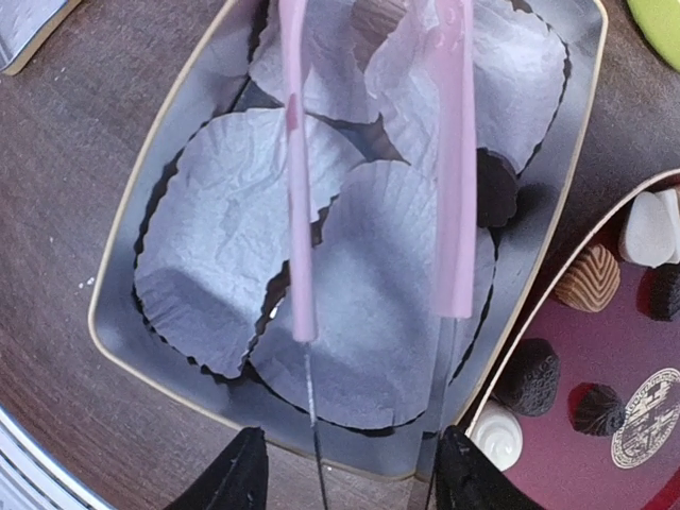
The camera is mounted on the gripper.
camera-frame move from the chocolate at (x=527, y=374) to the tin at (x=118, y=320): 15.1cm left, 2.8cm up and 2.8cm back
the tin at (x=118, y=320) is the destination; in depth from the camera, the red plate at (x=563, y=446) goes closer
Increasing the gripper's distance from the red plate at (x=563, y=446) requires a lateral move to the left.
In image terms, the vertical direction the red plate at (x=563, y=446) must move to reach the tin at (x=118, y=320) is up.
